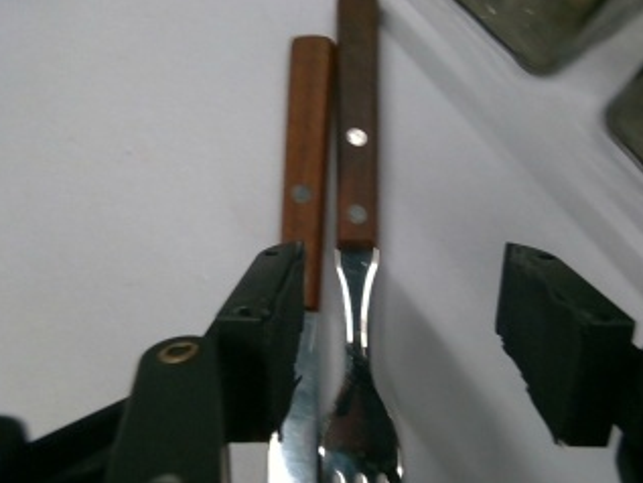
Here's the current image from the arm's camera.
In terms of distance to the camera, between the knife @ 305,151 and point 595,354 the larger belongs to the knife @ 305,151.
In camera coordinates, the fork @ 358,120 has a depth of 14.5 cm.
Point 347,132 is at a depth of 14.5 cm.
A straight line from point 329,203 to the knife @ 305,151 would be 1.9 cm long.
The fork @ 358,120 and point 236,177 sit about 4.6 cm from each other.
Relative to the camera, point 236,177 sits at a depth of 15.5 cm.
